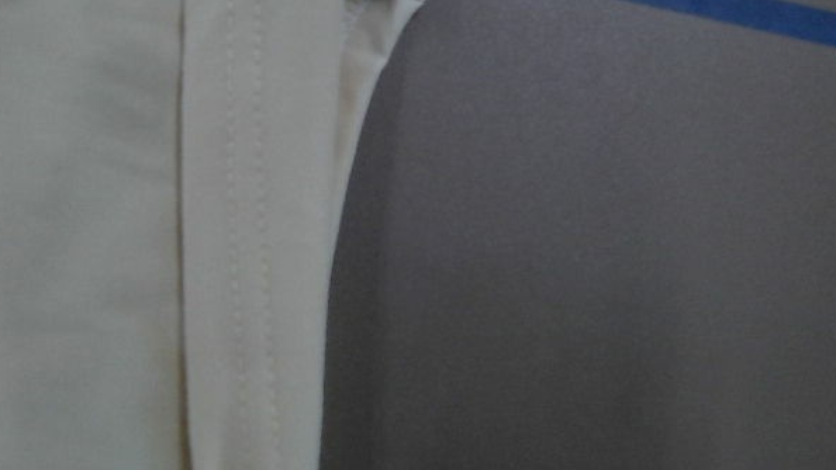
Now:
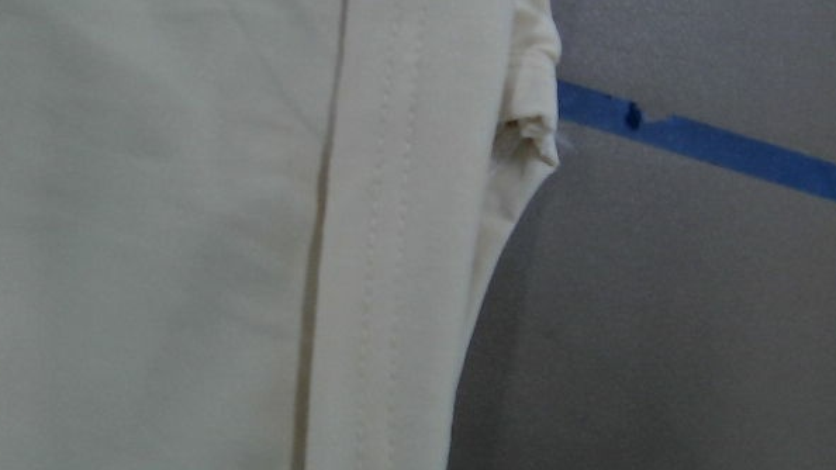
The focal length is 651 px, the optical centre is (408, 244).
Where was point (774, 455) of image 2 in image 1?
[656, 259]
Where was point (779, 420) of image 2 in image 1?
[658, 226]
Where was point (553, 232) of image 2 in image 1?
[427, 65]
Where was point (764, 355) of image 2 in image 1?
[641, 167]
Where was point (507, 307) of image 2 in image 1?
[386, 139]
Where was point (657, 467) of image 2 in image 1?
[544, 279]
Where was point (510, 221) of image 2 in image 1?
[381, 56]
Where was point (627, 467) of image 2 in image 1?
[514, 281]
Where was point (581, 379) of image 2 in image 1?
[464, 202]
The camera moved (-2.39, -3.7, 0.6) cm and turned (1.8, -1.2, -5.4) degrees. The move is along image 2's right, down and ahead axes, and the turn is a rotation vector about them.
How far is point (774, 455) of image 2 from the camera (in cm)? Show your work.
Match in image 1: (656, 259)
Lens distortion: small
Corrected for the turn = (656, 259) rotated by (-1.8, 1.2, 5.4) degrees = (669, 304)
Disparity in y = 304 - 455 = -151 px
Pixels from centre = 304 - 244 = 60 px
Depth = (focal length * move down - pixels from centre * move ahead) / disparity = (651 * (-3.7) - 60 * 0.6) / (-151) = (-2408.7 - 36) / (-151) = -2444.7 / (-151) = 16.2 cm
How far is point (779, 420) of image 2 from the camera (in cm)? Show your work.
Match in image 1: (658, 226)
Lens distortion: small
Corrected for the turn = (658, 226) rotated by (-1.8, 1.2, 5.4) degrees = (673, 271)
Disparity in y = 271 - 420 = -149 px
Pixels from centre = 271 - 244 = 27 px
Depth = (focal length * move down - pixels from centre * move ahead) / disparity = (651 * (-3.7) - 27 * 0.6) / (-149) = (-2408.7 - 16.2) / (-149) = -2424.9 / (-149) = 16.3 cm
